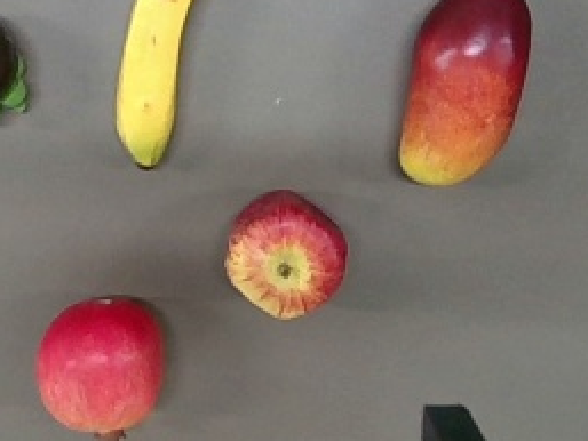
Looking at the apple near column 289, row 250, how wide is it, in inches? 2.7
